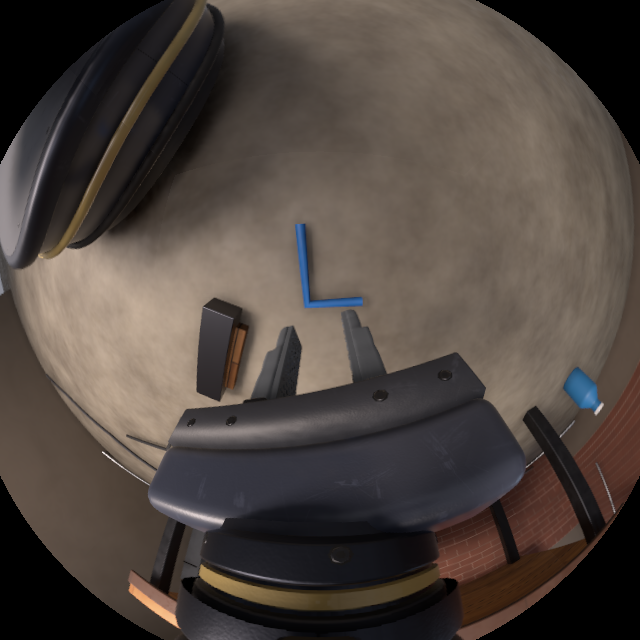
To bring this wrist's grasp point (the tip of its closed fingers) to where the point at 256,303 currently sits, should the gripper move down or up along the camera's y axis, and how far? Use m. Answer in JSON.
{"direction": "up", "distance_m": 0.036}

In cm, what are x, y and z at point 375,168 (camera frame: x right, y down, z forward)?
(8.4, -23.0, 26.2)

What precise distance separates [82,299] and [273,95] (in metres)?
0.714

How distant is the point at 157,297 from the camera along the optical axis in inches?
13.94

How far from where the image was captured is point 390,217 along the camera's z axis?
29.6cm

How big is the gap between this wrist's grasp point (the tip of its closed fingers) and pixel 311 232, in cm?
20.9

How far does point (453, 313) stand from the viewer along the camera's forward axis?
36.5cm

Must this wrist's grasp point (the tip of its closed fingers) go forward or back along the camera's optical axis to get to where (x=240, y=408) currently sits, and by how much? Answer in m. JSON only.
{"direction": "back", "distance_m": 0.087}

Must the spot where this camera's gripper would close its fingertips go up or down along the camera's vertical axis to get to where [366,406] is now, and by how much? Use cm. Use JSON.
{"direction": "down", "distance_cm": 1.7}

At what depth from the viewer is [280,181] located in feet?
0.897

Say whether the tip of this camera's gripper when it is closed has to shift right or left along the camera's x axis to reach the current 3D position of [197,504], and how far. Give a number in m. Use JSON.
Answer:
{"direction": "left", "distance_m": 0.033}

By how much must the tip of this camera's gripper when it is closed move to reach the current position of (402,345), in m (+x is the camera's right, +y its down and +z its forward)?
(0.160, 0.042, 0.240)

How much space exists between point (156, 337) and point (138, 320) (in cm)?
6.4

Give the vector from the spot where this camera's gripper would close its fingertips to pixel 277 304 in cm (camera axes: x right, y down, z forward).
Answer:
(-7.3, -3.4, 20.5)

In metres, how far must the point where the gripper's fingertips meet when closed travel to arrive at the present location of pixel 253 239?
0.233

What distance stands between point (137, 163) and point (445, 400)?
38.1 centimetres

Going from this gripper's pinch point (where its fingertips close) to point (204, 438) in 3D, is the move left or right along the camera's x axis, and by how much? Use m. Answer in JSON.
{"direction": "left", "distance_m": 0.040}

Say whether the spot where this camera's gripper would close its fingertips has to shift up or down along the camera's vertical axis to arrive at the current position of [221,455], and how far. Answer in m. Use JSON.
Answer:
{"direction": "down", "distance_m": 0.033}

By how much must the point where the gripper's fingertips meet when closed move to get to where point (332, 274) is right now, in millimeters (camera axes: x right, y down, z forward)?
(20, -80, 182)

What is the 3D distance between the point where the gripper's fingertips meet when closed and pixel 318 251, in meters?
0.201
